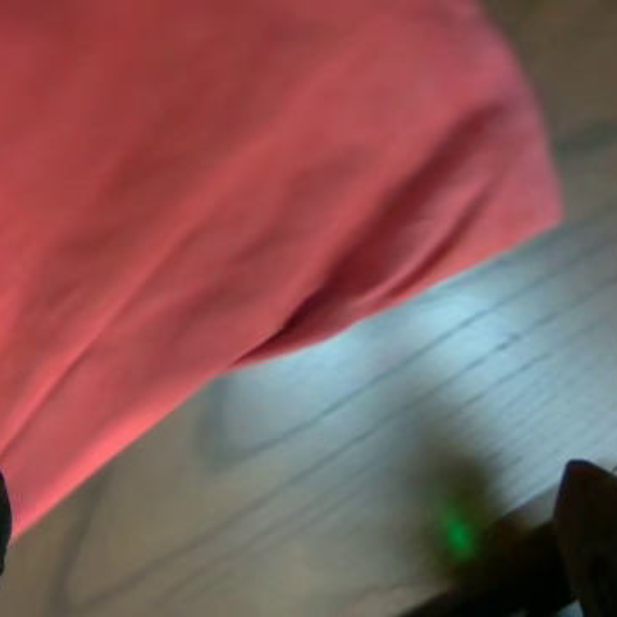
gripper tip distance to the red cloth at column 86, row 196: 13.3 centimeters
